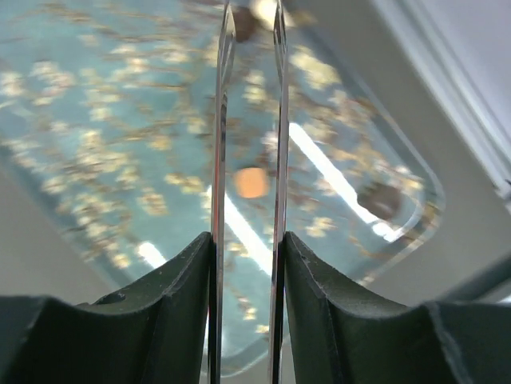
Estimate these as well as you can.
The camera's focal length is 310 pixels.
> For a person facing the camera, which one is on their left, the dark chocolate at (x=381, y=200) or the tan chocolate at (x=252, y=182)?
the dark chocolate
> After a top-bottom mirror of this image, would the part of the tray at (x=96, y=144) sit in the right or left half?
left
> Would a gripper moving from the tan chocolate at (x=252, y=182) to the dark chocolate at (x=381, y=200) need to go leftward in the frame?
no
